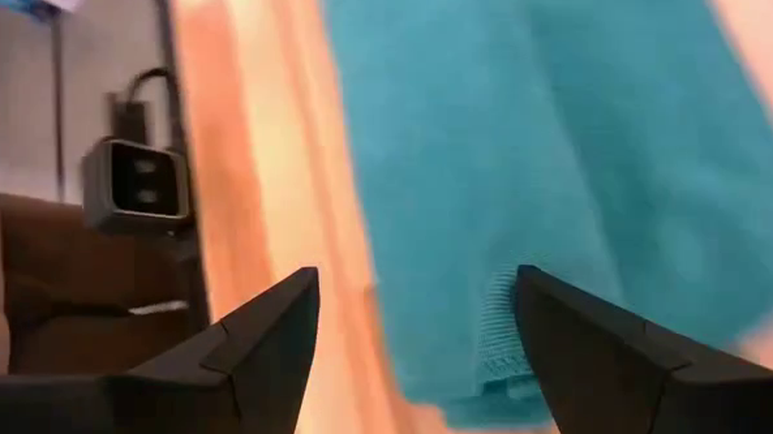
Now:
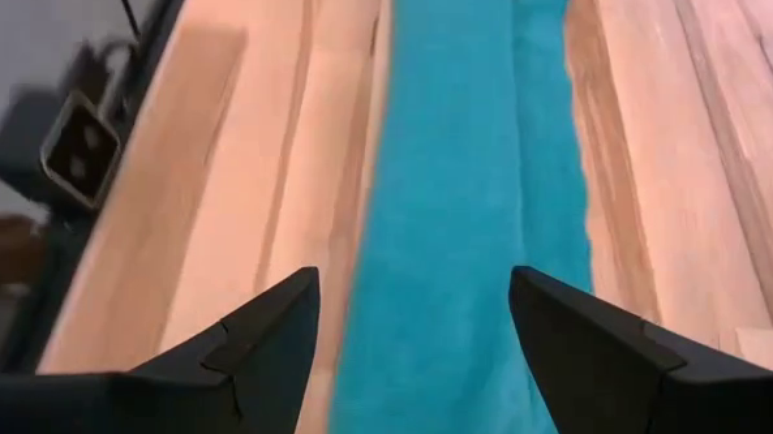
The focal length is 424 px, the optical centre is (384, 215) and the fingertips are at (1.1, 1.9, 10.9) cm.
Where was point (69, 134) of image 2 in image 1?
[121, 174]
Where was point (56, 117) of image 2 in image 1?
[101, 167]
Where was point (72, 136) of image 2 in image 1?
[126, 174]
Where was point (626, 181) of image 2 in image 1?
out of view
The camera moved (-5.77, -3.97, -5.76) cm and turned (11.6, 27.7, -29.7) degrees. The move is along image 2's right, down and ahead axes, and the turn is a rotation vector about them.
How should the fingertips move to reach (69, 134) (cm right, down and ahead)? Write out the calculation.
In image 1: (121, 174)
Lens distortion: small
Corrected for the turn = (121, 174) rotated by (-11.6, -27.7, 29.7) degrees = (-212, -5)
Disparity in x = -212 − 69 = -281 px
Pixels from centre = -212 − 384 = -596 px
Depth = (focal length × move right − pixels from centre × move ahead) ÷ disparity = (424 × (-5.77) − (-596) × (-5.76)) ÷ (-281) = (-2446.48 − 3432.96) ÷ (-281) = -5879.44 ÷ (-281) = 20.9 cm
Right of the camera ≈ -15.7 cm
Down from the camera ≈ -4.1 cm
From the fingertips = (right, down, depth) − fingertips = (-15.7, -4.1, 20.9) − (1.1, 1.9, 10.9) = (-16.8, -6.0, 10.0) cm
Between the fingers? no
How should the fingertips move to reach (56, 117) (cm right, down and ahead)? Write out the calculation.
In image 1: (101, 167)
Lens distortion: small
Corrected for the turn = (101, 167) rotated by (-11.6, -27.7, 29.7) degrees = (-243, -35)
Disparity in x = -243 − 56 = -299 px
Pixels from centre = -243 − 384 = -627 px
Depth = (focal length × move right − pixels from centre × move ahead) ÷ disparity = (424 × (-5.77) − (-627) × (-5.76)) ÷ (-299) = (-2446.48 − 3611.52) ÷ (-299) = -6058 ÷ (-299) = 20.3 cm
Right of the camera ≈ -15.9 cm
Down from the camera ≈ -4.8 cm
From the fingertips = (right, down, depth) − fingertips = (-15.9, -4.8, 20.3) − (1.1, 1.9, 10.9) = (-17.0, -6.7, 9.4) cm
Between the fingers? no
